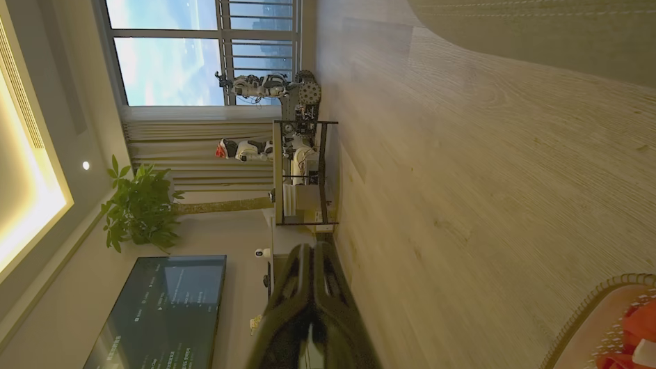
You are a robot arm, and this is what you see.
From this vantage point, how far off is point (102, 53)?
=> roughly 335.9cm
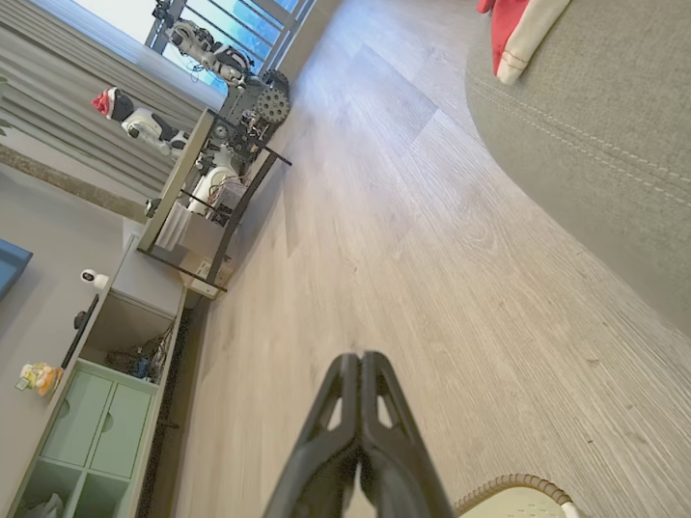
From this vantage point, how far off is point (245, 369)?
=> roughly 168.3cm
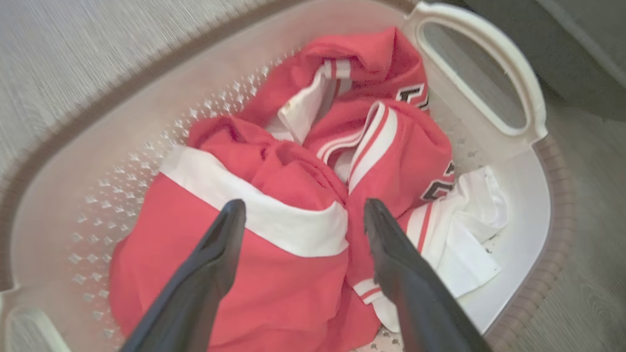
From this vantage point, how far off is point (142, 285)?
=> roughly 17.4cm
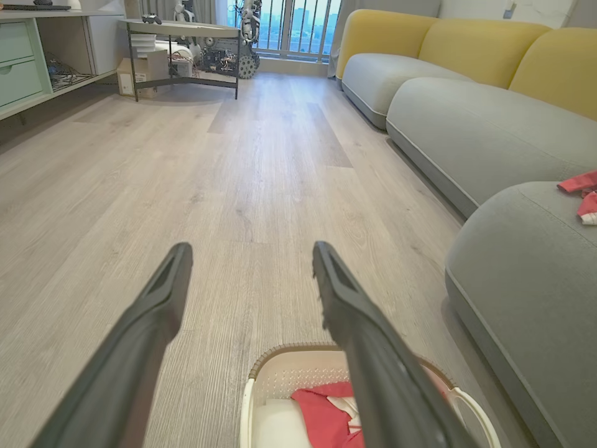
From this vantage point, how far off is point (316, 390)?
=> roughly 49.7cm
